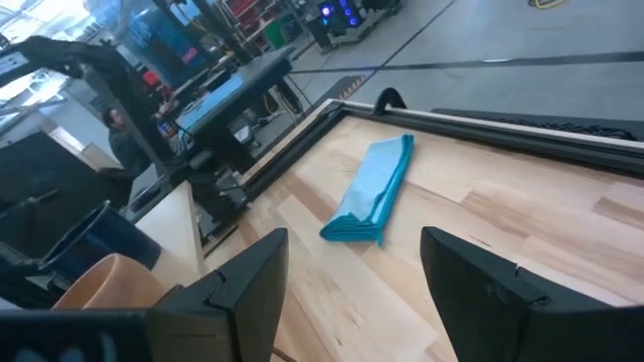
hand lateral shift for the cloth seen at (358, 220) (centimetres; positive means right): +4
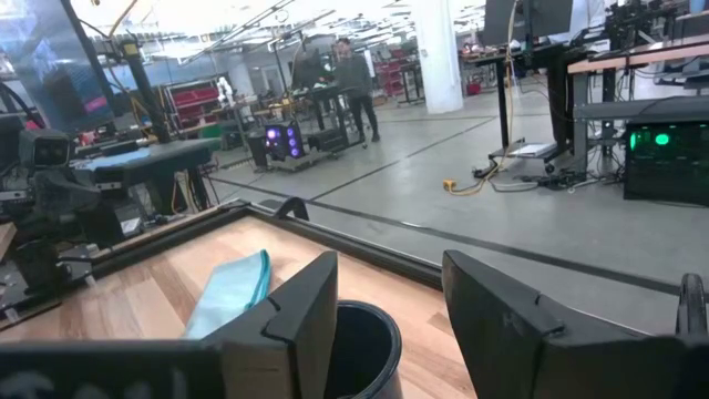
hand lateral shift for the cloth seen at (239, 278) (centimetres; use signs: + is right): -17
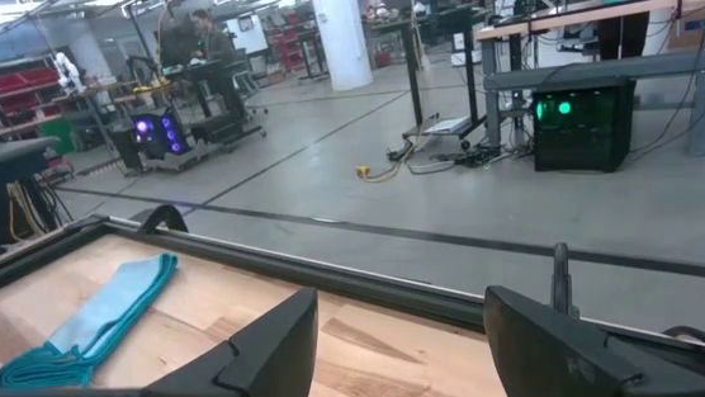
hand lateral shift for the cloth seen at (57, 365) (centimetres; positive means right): -30
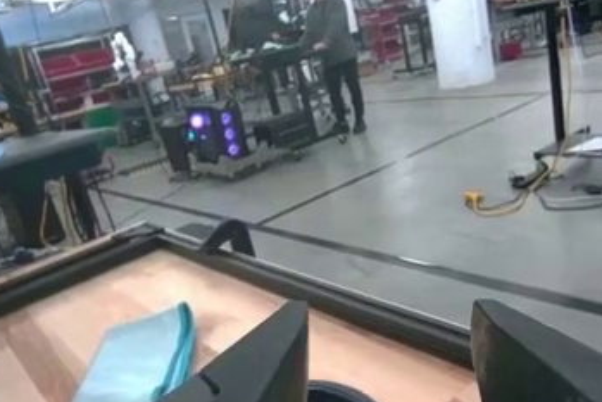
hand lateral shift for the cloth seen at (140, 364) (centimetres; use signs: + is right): -18
